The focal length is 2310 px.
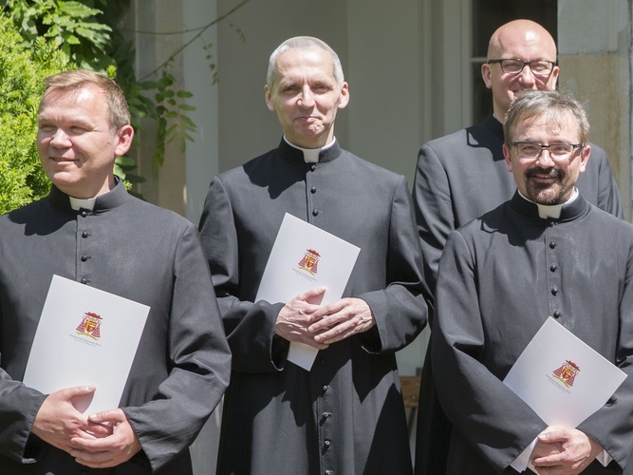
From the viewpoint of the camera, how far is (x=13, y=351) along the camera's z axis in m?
6.71

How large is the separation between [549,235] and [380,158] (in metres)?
7.67

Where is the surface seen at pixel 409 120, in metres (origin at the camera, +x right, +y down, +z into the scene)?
(0.60, -0.75, 14.80)

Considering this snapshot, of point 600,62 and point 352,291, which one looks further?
point 600,62

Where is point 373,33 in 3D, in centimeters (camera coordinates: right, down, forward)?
(37, -131, 1485)

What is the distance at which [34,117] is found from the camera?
889 centimetres

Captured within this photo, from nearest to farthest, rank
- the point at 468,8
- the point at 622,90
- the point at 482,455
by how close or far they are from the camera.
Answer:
the point at 482,455, the point at 622,90, the point at 468,8

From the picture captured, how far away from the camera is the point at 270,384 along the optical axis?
7765 millimetres

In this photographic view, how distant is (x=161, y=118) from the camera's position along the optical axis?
11747mm

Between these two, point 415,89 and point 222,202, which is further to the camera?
point 415,89

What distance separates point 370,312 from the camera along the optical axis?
24.9ft

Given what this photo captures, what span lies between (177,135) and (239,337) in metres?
4.28

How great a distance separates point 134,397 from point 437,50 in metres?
8.16

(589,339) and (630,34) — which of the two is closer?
(589,339)

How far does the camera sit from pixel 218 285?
780 cm

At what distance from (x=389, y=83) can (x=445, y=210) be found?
6.44m

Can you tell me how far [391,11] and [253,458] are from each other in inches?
288

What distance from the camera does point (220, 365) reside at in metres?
6.91

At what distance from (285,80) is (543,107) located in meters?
1.05

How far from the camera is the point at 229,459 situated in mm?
7921

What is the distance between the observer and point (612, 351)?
7.09 meters

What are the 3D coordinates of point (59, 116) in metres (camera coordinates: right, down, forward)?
(-0.75, -0.35, 6.75)

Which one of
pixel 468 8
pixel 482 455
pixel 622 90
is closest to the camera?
pixel 482 455
